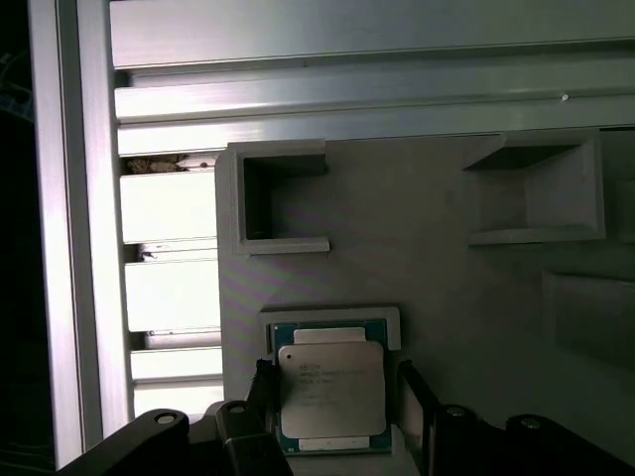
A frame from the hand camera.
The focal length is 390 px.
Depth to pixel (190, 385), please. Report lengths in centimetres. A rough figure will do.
From the viewpoint of this photo, pixel (190, 385) is 18 cm away.
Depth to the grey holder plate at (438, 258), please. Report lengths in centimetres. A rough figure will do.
From the viewpoint of this photo, the grey holder plate at (438, 258) is 17 cm away.
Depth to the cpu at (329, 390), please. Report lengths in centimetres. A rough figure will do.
From the viewpoint of this photo, the cpu at (329, 390) is 15 cm away.
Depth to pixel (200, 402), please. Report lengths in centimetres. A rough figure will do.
From the viewpoint of this photo, pixel (200, 402) is 18 cm away.
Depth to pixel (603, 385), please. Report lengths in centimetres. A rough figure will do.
From the viewpoint of this photo, pixel (603, 385) is 17 cm away.
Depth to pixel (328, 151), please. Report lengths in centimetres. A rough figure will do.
From the viewpoint of this photo, pixel (328, 151) is 17 cm away.
